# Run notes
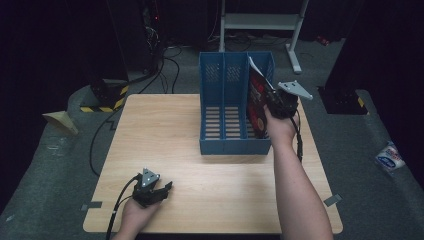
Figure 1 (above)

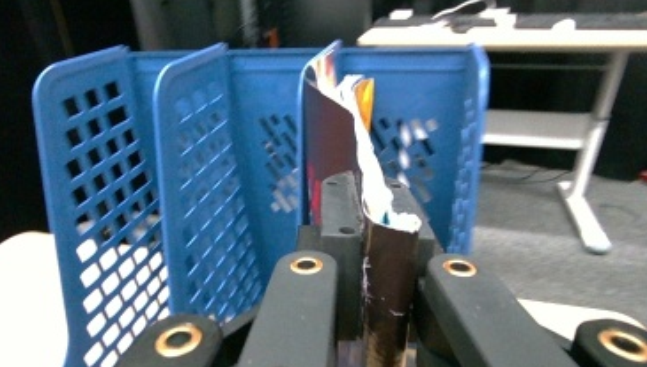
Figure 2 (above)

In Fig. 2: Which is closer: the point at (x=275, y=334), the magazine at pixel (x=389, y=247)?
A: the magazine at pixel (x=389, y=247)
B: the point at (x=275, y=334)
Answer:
B
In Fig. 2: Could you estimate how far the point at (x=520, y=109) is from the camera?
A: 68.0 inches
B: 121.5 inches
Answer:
A
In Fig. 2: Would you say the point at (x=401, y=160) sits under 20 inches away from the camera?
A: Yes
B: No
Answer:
A
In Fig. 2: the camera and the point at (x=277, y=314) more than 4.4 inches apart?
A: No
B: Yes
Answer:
A
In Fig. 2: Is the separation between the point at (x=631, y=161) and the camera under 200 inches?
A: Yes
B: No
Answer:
A
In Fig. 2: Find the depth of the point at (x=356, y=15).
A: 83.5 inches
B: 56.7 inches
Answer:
B
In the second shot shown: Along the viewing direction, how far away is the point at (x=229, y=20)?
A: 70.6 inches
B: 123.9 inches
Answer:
A
